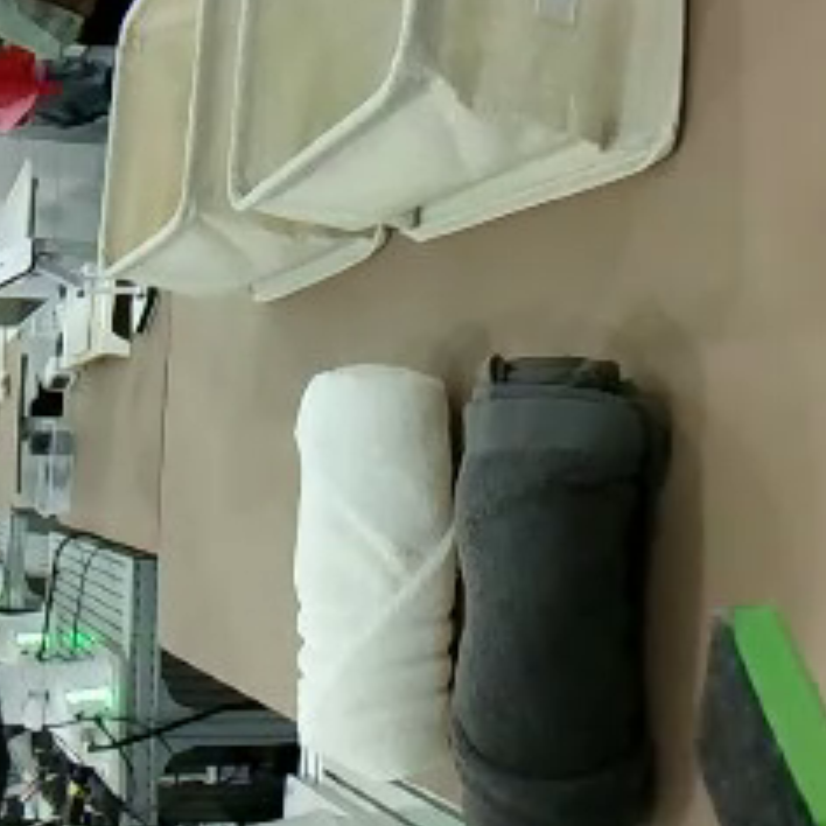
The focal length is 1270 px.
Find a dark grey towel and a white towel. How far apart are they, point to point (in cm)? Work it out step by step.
Dark grey towel: pixel (561, 474), depth ≈ 48.5 cm
White towel: pixel (376, 544), depth ≈ 64.1 cm
Gap across the image ≈ 9.0 cm
Depth gap = 64.1 - 48.5 = 15.6 cm
Total distance = √(gap across the image² + depth gap²) = √(9.0² + 15.6²) = 18.0 cm
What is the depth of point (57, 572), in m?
2.992
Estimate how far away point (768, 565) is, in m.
0.446
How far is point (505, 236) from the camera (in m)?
0.668
